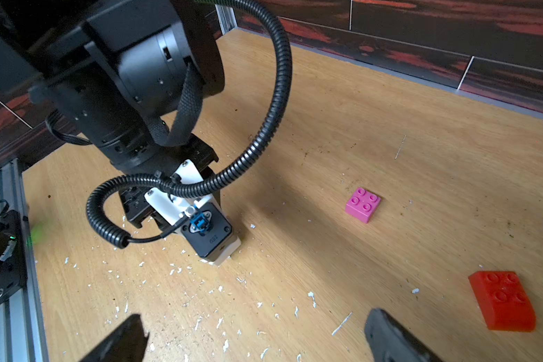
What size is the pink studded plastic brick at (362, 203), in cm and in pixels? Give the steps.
Real span ≈ 3.6 cm
Endpoints: (354, 217), (369, 192)
Apparent span = sqrt((369 - 354)^2 + (217 - 192)^2) = 29 px
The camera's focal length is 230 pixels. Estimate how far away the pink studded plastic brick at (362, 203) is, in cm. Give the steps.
Depth = focal length * real span / apparent span = 230 * 3.6 / 29 = 28.6 cm
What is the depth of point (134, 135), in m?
0.188
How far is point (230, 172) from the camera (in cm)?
15.3
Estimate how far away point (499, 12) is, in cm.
31.6
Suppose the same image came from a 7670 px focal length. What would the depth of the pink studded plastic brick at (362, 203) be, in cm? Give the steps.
Depth = focal length * real span / apparent span = 7670 * 3.6 / 29 = 952.1 cm
